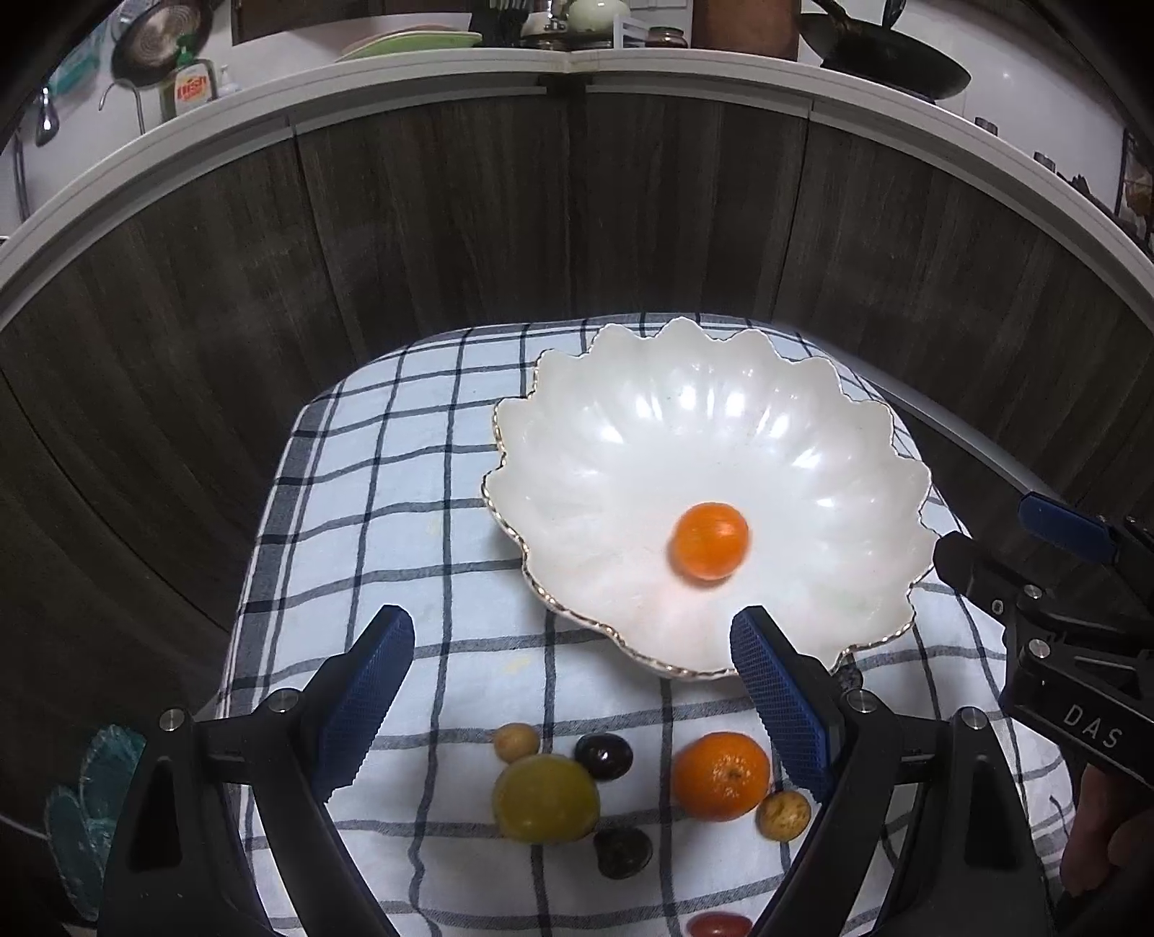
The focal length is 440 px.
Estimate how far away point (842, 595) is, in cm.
23.0
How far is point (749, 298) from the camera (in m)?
0.574
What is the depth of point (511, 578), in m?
0.265
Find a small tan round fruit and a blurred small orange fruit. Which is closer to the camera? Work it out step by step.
Small tan round fruit: at (516, 743), depth ≈ 18.5 cm
Blurred small orange fruit: at (711, 543), depth ≈ 23.8 cm
Depths: 18.5 < 23.8
Closer to the camera: small tan round fruit
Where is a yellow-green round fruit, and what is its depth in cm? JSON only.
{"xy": [547, 798], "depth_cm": 14.7}
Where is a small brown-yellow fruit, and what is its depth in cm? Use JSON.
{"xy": [783, 815], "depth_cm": 14.9}
